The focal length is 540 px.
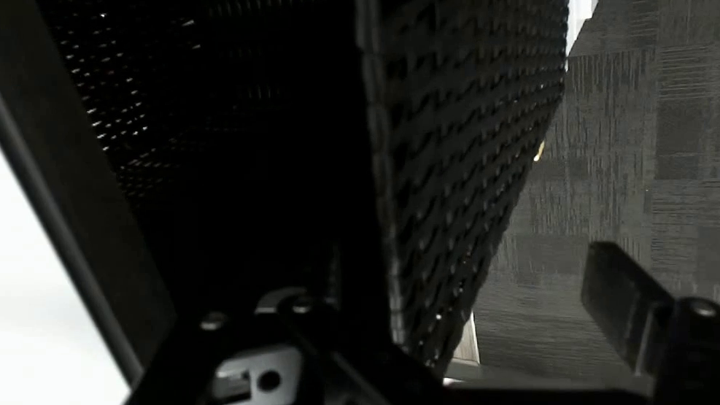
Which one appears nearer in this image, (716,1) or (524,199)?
(716,1)

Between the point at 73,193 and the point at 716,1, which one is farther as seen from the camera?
the point at 716,1

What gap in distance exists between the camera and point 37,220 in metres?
0.109

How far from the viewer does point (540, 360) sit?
163.6 cm

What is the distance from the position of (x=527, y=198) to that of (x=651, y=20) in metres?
0.498

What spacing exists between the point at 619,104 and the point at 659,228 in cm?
33.1

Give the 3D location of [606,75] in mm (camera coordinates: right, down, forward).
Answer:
(550, -283, 1194)

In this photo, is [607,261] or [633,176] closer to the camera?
[607,261]

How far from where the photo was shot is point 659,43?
1.122 metres

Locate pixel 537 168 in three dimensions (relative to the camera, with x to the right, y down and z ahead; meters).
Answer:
(0.453, -0.087, 1.358)

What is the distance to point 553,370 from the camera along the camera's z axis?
5.364ft

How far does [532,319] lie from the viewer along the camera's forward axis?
1.579 meters

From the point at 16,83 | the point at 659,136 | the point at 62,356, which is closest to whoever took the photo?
the point at 16,83

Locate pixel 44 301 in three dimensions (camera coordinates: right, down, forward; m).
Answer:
(-0.069, 0.022, 0.117)

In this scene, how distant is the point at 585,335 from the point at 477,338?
329 millimetres

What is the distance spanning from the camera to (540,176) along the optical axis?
1365mm

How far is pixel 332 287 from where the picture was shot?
0.131 m

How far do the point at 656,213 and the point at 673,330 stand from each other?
1.343 metres

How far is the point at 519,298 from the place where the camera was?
1563 mm

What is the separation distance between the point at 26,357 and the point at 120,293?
26 mm

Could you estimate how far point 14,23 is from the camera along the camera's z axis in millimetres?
102

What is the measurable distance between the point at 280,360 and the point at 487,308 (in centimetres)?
159.7

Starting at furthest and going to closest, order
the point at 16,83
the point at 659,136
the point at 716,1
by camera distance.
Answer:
the point at 659,136 > the point at 716,1 > the point at 16,83
